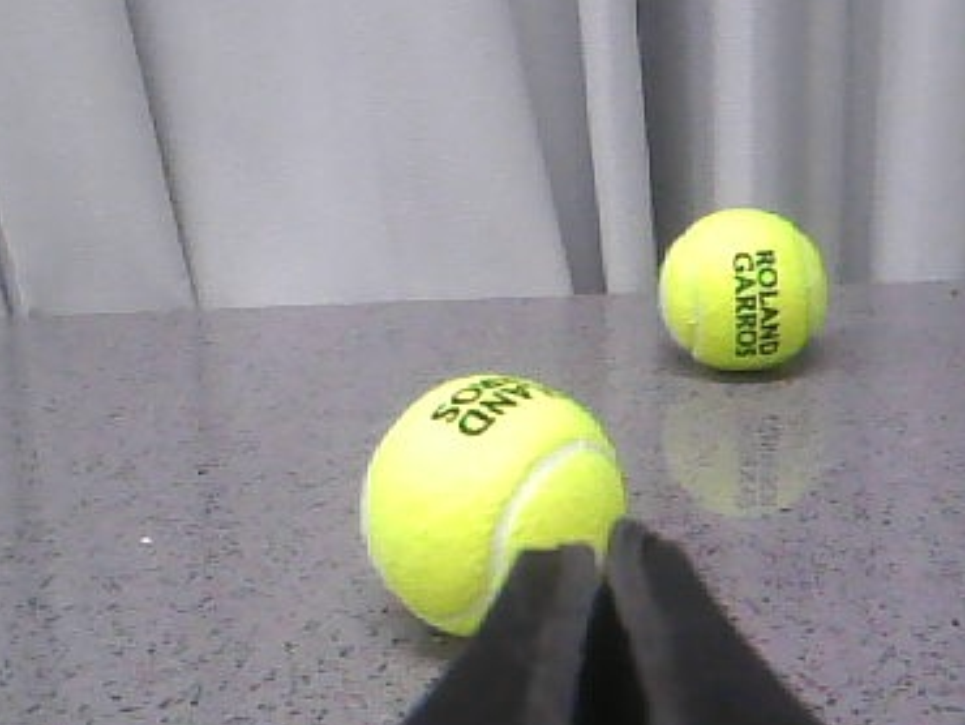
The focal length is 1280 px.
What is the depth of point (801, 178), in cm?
67.5
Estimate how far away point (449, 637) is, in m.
0.34
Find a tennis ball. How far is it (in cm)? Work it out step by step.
Location: (491, 502)
Edge pixels: (371, 561), (597, 421)
Span in pixels = √((597 − 371)² + (561 − 421)²) = 266 px
Physical span ≈ 6.8 cm
Distance = focal length × physical span / span in pixels = 1280 × 6.8 / 266 = 32.7 cm
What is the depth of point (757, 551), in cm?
37.9
